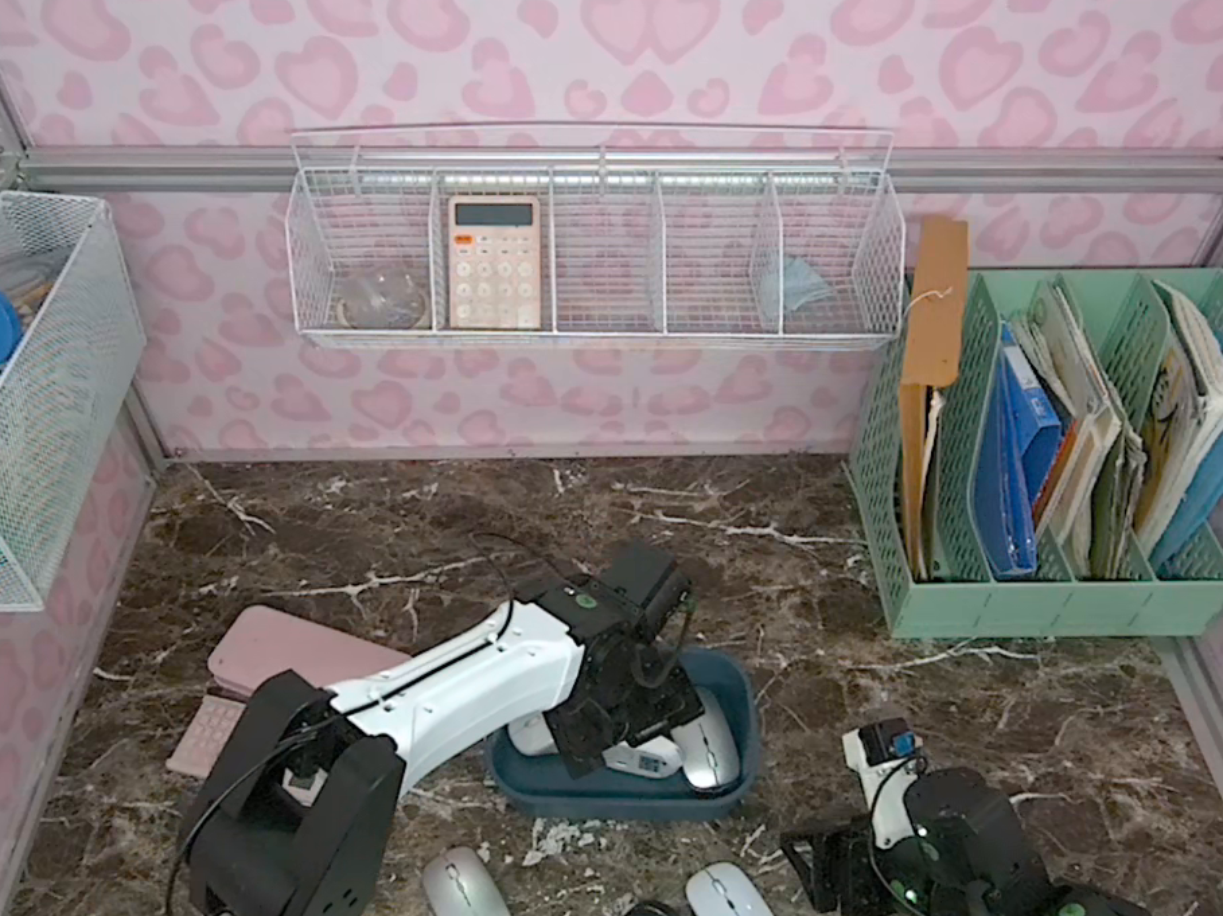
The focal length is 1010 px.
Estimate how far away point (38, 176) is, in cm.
96.0
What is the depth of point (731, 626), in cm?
107.3
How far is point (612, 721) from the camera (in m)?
0.80
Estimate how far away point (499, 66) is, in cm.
92.0
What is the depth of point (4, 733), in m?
0.98
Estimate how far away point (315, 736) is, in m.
0.55
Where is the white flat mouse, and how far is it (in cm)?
(735, 913), 85.3 cm
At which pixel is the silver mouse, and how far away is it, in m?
(472, 912), 0.860 m
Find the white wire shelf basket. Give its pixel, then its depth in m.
(464, 236), 0.962 m
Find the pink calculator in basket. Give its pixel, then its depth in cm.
(495, 264), 96.1 cm
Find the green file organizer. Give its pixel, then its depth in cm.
(1043, 453), 96.6 cm
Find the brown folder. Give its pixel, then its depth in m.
(934, 358), 0.835 m
